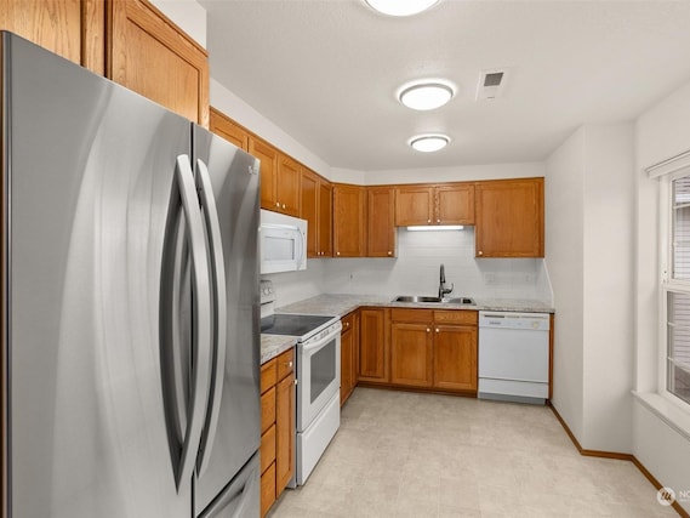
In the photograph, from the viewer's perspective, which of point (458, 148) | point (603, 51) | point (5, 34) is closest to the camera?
point (5, 34)

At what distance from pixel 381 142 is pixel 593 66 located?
5.71ft

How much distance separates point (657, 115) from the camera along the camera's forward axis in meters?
2.31

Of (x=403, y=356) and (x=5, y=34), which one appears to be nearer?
(x=5, y=34)

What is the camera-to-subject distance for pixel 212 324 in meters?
1.07

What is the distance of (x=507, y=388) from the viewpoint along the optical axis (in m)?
3.61

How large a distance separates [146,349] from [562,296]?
341 cm

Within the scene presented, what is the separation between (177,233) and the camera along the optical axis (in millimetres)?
933

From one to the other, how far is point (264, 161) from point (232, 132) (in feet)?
1.46

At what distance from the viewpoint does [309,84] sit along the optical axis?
2.21 metres

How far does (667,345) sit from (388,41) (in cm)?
268

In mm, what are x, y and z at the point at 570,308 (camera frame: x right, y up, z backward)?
(1913, -421, -3006)

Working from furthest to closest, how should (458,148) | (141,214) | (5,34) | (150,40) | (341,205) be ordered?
(341,205) > (458,148) > (150,40) > (141,214) > (5,34)

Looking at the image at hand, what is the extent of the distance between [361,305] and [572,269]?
203 centimetres

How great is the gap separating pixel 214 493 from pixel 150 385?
506 mm

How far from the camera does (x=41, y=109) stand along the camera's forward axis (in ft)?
2.11

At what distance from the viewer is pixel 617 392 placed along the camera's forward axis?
2619 millimetres

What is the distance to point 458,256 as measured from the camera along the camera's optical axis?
430 cm

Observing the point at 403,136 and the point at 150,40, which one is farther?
the point at 403,136

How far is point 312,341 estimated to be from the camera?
2.42 m

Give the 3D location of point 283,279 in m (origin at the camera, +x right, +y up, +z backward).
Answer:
(-0.60, -0.20, -3.60)

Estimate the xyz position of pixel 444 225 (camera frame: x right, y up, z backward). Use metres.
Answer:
(1.15, 0.39, -4.14)
